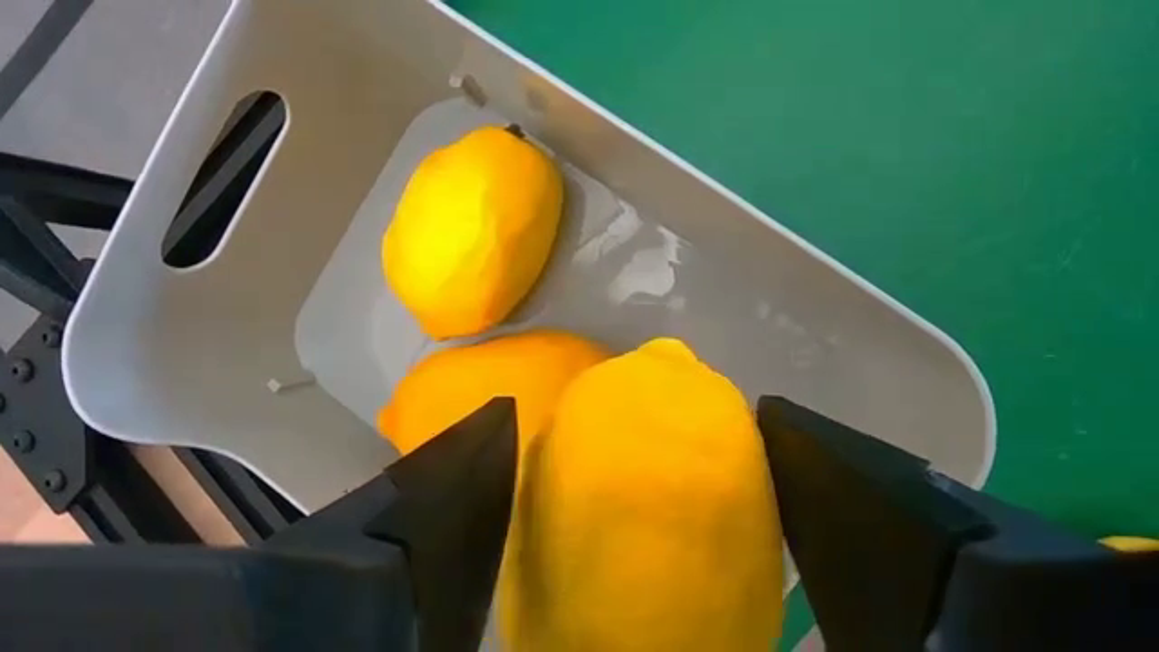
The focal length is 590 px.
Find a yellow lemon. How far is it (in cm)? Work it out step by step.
Location: (468, 238)
Endpoints: (408, 309), (536, 149)
Size in pixels = √((536 − 408)² + (309 − 149)²) = 205 px
Real size ≈ 6.6 cm
Distance = focal length × real size / size in pixels = 590 × 6.6 / 205 = 19.0 cm
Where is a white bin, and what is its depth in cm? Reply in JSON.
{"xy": [678, 265], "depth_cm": 20.5}
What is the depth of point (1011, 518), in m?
0.062
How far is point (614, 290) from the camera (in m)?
0.210
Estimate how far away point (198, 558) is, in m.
0.036
